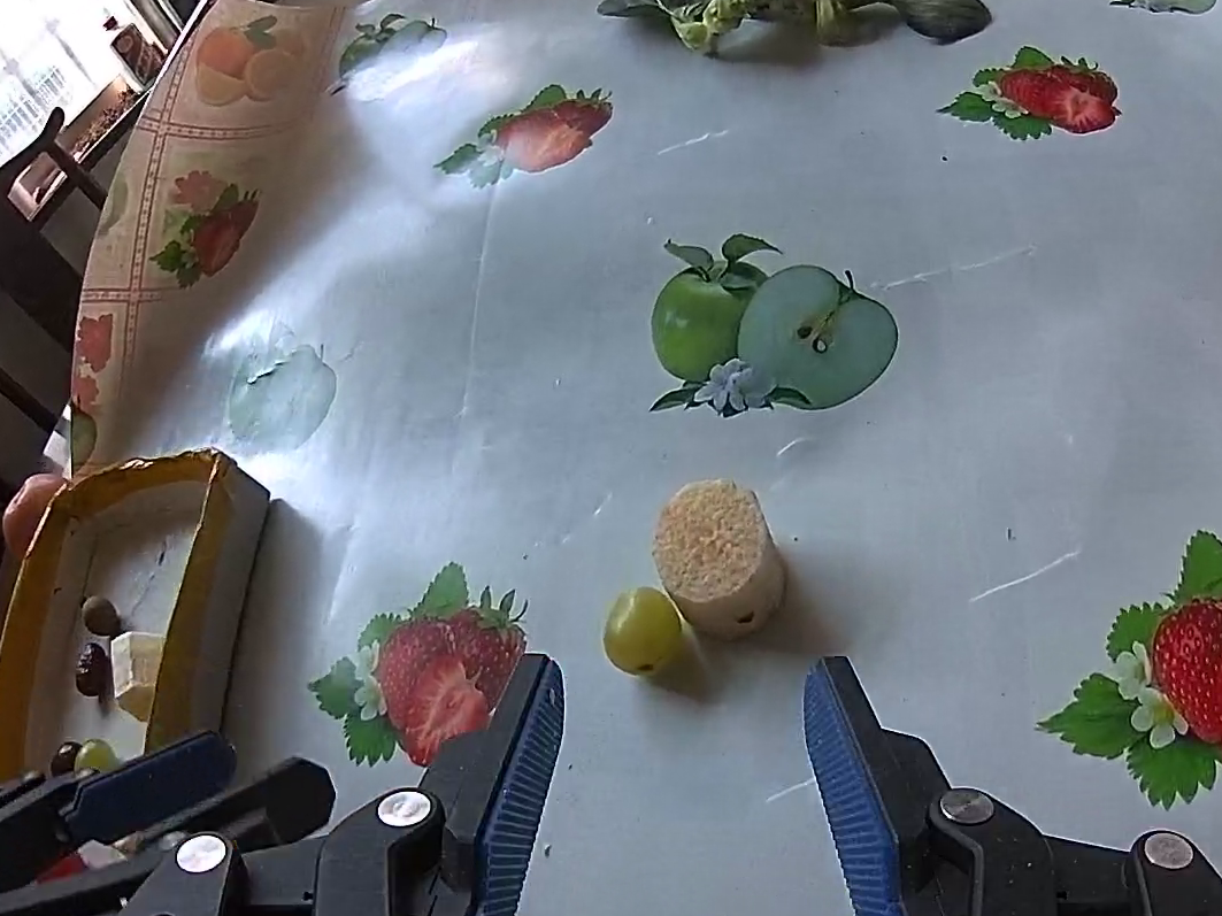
the green grape at (644, 629) breadth: 25 millimeters.
camera-to-yellow-rimmed box at (199, 551) distance: 247 millimeters.
the green grape at (644, 629) range from camera: 199 millimeters.
